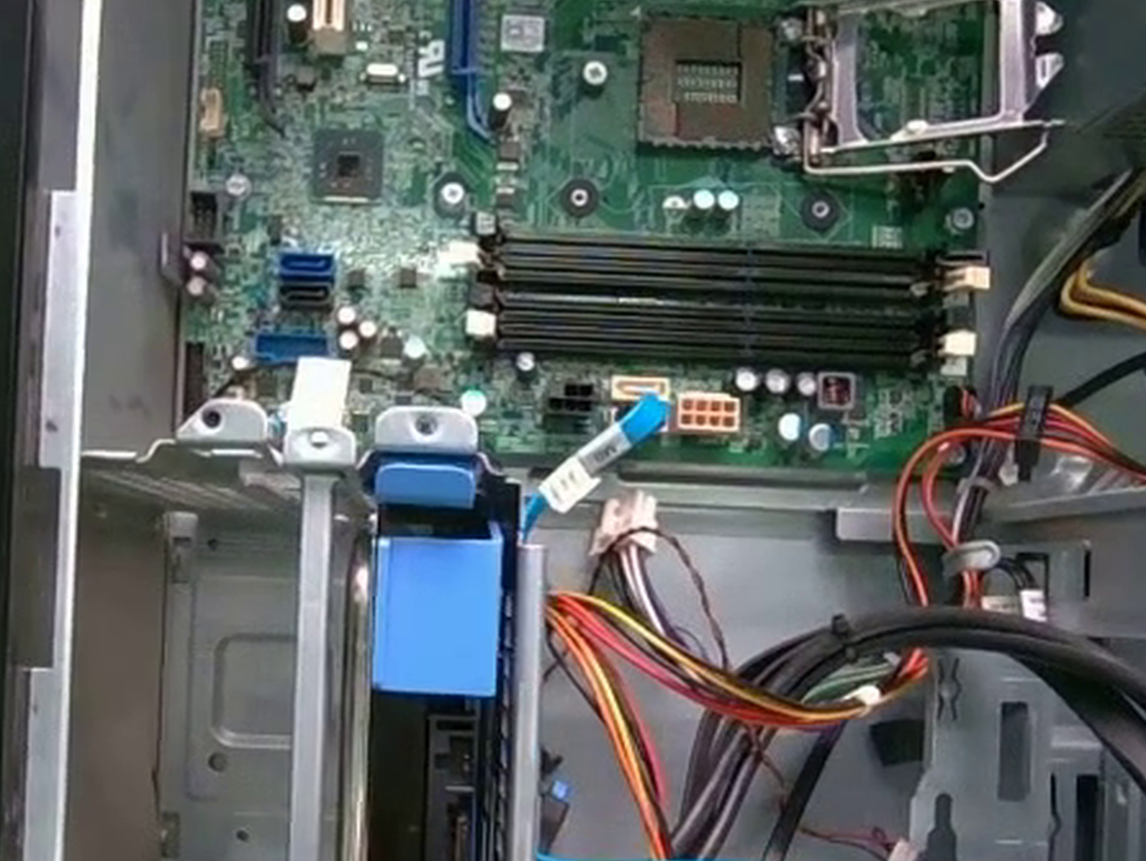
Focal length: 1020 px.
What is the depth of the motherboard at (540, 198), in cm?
31.4
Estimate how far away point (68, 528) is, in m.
0.16
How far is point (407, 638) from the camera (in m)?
0.17
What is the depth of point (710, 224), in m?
0.32
